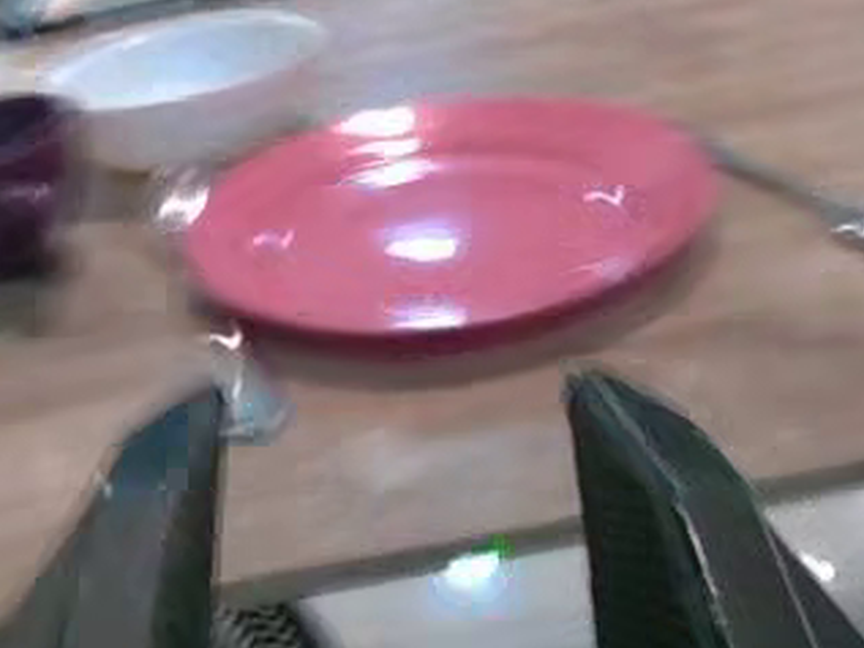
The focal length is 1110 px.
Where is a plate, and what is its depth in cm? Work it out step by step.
Position in the image: (440, 216)
Edges: (185, 244), (716, 188)
Span in pixels = √((716 - 185)² + (244 - 188)²) = 534 px
Actual span ≈ 21.0 cm
Depth = focal length × actual span / span in pixels = 1110 × 21.0 / 534 = 43.7 cm
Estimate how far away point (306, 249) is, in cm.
44.1
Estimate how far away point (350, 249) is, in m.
0.438
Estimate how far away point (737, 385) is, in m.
0.338
